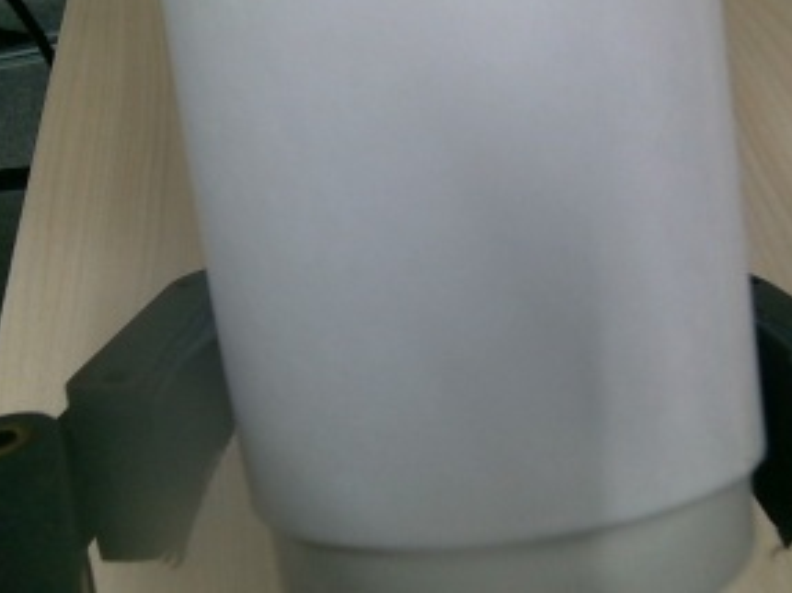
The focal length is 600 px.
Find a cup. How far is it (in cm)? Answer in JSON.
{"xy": [459, 238], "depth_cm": 6.0}
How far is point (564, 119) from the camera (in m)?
0.060
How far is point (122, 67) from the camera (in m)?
0.308
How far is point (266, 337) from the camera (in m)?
0.067
